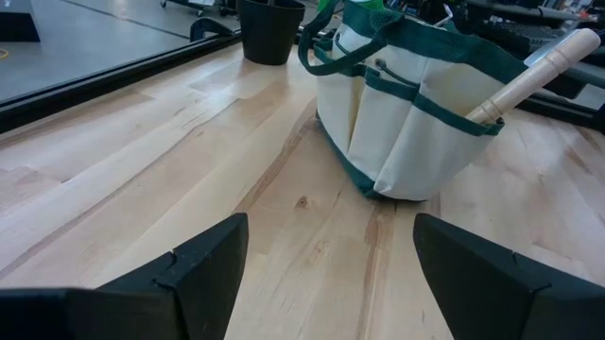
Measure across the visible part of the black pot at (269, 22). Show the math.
True span ≈ 9.1 cm
Edge pixels: (242, 32), (296, 32)
Apparent span = 296 - 242 = 54 px
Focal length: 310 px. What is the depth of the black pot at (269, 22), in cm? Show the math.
Depth = focal length · true span / apparent span = 310 · 9.1 / 54 = 52.2 cm
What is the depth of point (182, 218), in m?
0.225
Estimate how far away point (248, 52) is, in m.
0.529
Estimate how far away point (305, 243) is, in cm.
22.7
